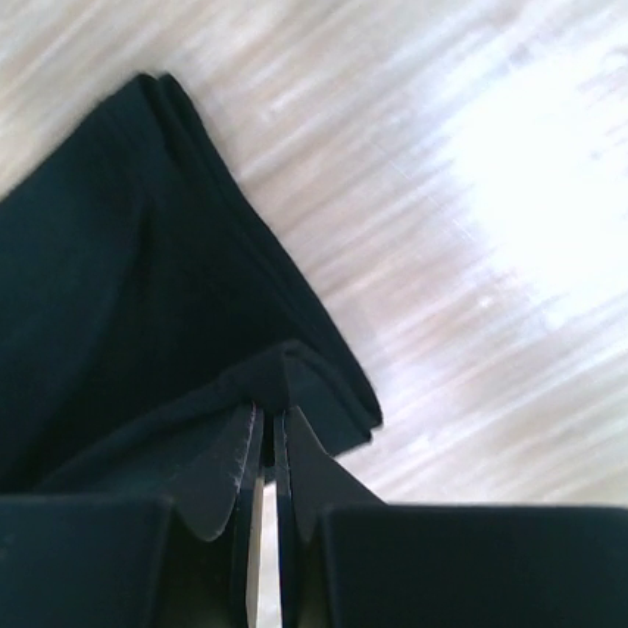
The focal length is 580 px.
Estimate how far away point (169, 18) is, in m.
0.184
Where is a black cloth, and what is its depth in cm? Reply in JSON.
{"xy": [121, 303], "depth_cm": 21.6}
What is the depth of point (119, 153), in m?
0.196
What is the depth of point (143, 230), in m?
0.205
